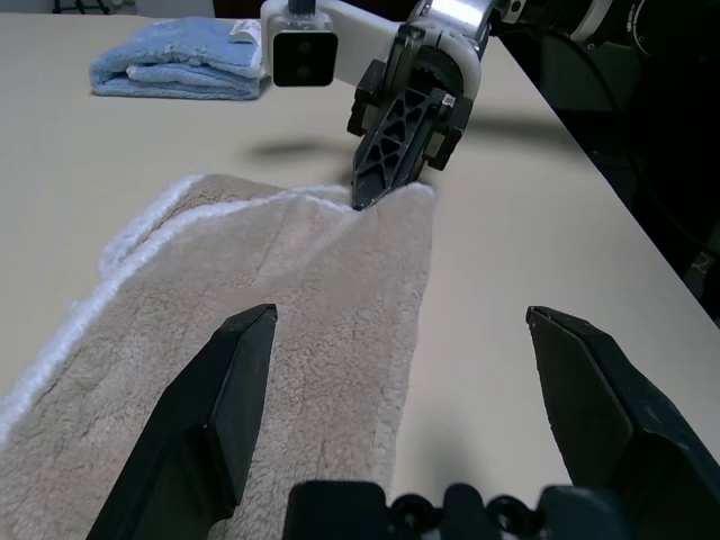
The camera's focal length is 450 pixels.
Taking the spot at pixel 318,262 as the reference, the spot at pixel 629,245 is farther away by 0.053 metres.
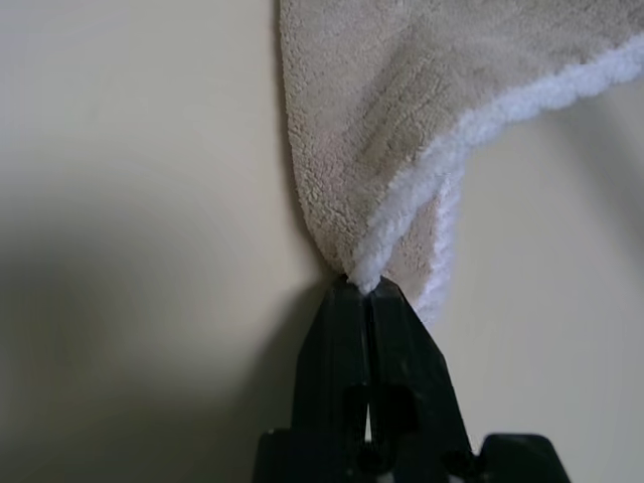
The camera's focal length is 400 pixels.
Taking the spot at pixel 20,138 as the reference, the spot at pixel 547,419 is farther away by 0.047 metres.
